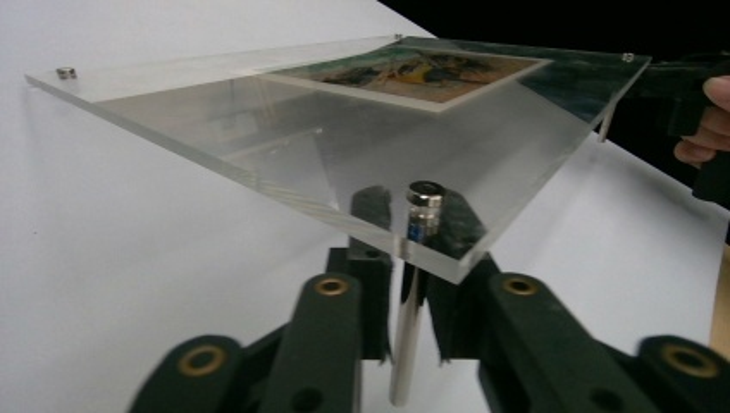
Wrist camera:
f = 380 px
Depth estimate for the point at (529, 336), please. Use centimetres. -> roughly 5.8 centimetres
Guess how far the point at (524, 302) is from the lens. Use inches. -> roughly 2.6 inches
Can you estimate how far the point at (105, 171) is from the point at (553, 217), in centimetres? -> roughly 25.7 centimetres
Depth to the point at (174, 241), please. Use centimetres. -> roughly 15.1 centimetres
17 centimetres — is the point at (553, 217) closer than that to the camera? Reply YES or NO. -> NO
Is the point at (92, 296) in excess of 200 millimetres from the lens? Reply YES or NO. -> NO
